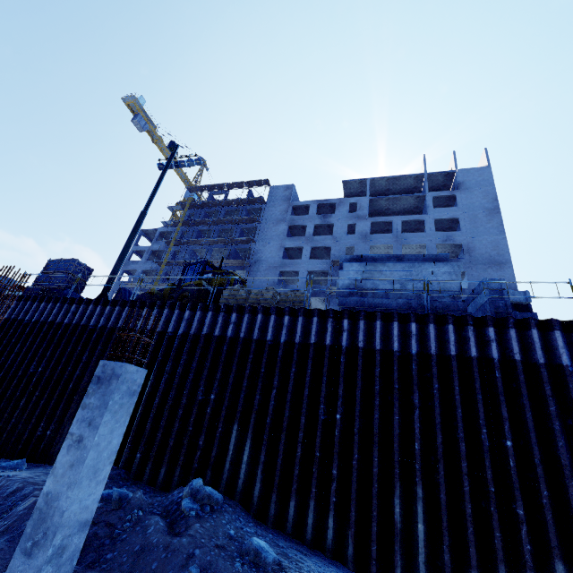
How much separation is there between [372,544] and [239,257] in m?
42.7

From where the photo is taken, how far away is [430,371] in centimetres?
796

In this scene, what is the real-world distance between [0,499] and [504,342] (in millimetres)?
13333

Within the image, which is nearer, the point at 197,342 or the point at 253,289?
the point at 197,342

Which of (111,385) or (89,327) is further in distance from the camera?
(89,327)

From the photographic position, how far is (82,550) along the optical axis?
5406 mm

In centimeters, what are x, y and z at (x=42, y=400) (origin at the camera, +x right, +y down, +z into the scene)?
(-924, 432, 1085)

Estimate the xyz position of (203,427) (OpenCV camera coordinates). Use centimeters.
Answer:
(-254, 433, 880)

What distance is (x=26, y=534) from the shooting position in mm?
4301

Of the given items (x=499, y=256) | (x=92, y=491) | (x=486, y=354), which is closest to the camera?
(x=92, y=491)

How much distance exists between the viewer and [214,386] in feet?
30.6

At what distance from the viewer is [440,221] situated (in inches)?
1518

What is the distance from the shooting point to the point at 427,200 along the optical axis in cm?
3938

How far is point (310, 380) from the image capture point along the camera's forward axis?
28.4 feet

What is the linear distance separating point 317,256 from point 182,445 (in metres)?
36.9

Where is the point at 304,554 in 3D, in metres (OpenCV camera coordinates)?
(0.41, 5.95, 6.36)

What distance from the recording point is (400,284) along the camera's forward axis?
10.1 m

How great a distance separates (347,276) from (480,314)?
14.6 ft

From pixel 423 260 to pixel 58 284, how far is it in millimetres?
17068

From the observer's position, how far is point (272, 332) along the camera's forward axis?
9.74m

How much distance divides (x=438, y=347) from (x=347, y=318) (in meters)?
2.69

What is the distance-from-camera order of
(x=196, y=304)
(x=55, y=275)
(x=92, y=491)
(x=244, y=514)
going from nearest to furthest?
(x=92, y=491) → (x=244, y=514) → (x=196, y=304) → (x=55, y=275)

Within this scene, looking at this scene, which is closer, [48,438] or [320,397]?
[320,397]
